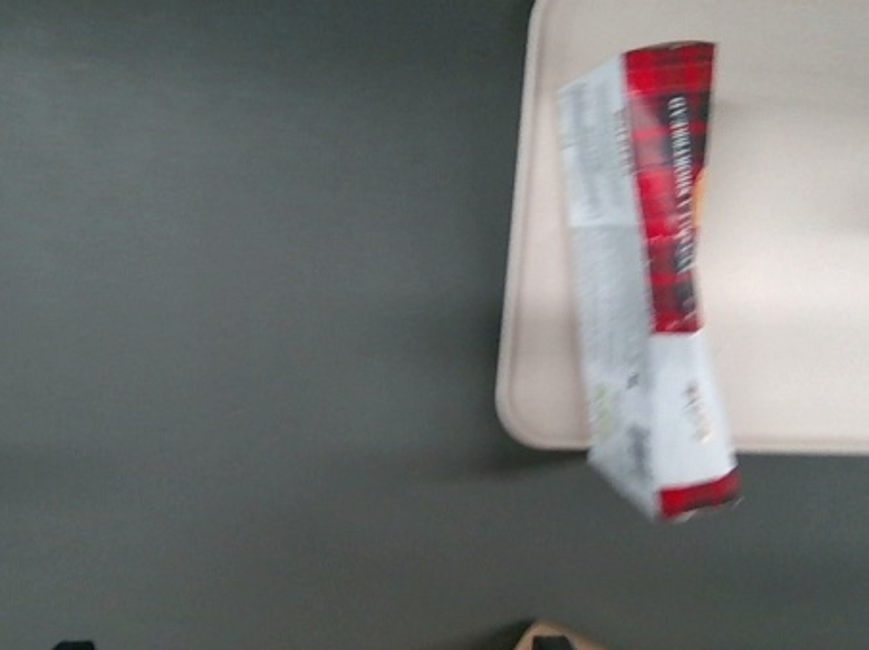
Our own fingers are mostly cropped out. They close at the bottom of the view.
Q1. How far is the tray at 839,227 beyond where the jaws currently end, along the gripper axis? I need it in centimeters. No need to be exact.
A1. 28

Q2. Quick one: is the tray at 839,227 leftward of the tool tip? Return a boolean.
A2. False

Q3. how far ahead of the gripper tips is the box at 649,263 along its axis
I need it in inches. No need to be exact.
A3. 7

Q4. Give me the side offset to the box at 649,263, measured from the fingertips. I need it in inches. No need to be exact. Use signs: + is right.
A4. 5

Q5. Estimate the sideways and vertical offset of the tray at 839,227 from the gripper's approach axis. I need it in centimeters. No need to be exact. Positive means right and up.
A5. [29, 11]

